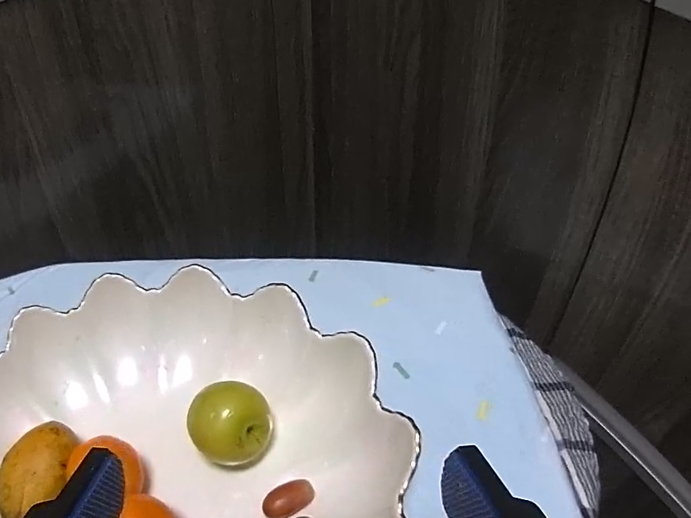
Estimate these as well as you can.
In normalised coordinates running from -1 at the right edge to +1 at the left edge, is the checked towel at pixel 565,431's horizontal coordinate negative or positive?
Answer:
negative
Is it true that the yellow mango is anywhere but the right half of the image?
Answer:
yes
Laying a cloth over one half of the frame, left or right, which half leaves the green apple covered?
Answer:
left
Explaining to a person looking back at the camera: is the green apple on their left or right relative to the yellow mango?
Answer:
left
